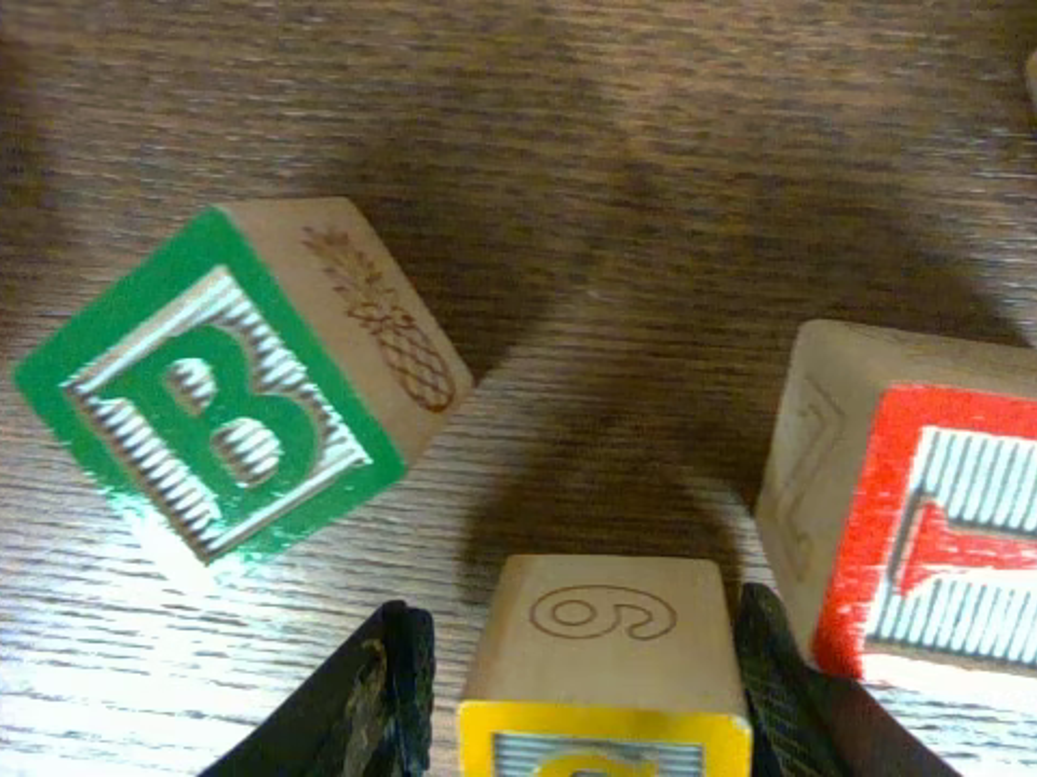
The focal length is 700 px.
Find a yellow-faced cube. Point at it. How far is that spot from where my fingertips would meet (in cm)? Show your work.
Where the fingertips would meet: at (550, 638), depth ≈ 9.5 cm
Yellow-faced cube: at (605, 687), depth ≈ 7.2 cm
Ahead = object depth − fingertip depth = 7.2 − 9.5 = -2.3 cm
Right of the fingertips ≈ 0.6 cm
Down from the fingertips ≈ -0.3 cm
Total distance = √(ahead² + right² + down²) = √((-2.3)² + 0.6² + (-0.3)²) = 2.4 cm
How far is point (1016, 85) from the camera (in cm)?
7.9
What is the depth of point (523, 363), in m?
0.10
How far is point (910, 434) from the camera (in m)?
0.06
